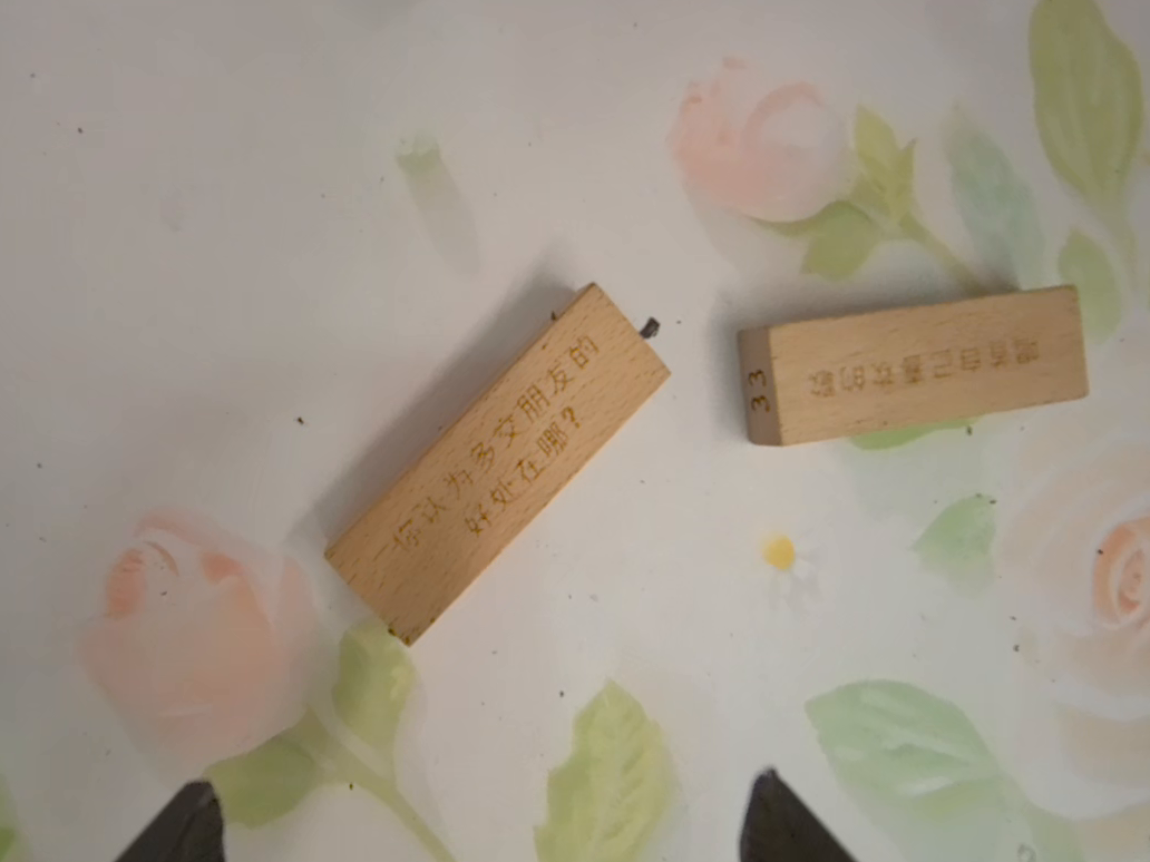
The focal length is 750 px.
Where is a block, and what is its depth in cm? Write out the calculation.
Pixel: (942, 361)
Opposite edges: (743, 390), (1083, 344)
Size in pixels = √((1083 - 743)² + (390 - 344)²) = 343 px
Actual size ≈ 7.8 cm
Distance = focal length · actual size / size in pixels = 750 · 7.8 / 343 = 17.1 cm
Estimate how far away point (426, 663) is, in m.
0.163
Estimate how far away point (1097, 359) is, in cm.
18.7
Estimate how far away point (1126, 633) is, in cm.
18.7
